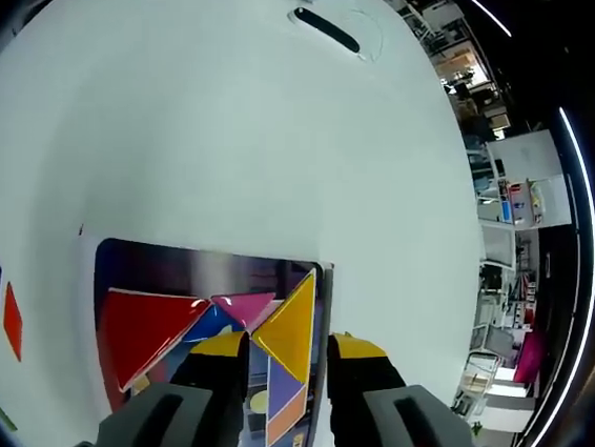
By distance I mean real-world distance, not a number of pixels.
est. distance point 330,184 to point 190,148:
5 in.
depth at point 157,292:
4 in.
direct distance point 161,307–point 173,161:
4 in.
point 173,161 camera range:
5 in.
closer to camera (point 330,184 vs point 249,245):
Point 249,245.
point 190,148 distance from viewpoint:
5 in.
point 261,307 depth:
5 in.
